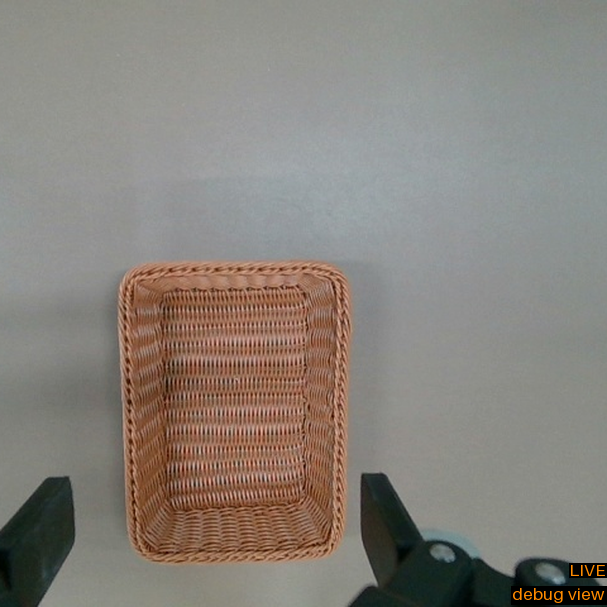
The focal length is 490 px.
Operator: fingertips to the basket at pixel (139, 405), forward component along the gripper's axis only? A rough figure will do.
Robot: 363 mm
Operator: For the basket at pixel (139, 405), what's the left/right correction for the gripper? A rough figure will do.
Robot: 106 mm left
